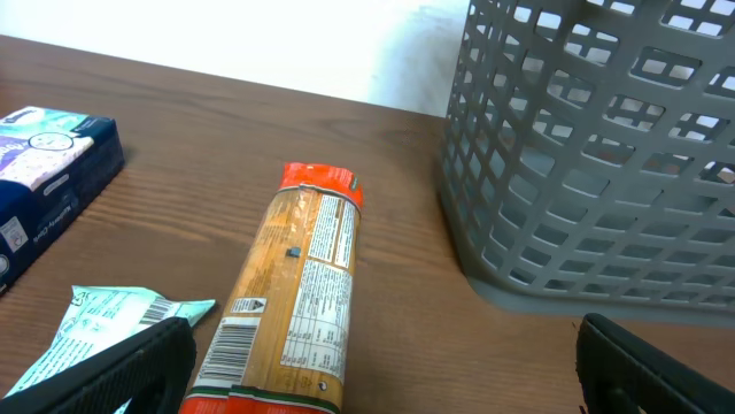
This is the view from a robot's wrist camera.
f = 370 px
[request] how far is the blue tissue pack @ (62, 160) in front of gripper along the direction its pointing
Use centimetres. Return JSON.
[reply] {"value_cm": 19.5}
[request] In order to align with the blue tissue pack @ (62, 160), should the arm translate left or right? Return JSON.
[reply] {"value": "left"}
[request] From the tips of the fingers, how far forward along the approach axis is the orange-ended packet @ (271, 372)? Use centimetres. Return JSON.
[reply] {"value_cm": 7.4}
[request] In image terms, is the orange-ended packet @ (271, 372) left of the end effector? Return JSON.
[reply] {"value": true}
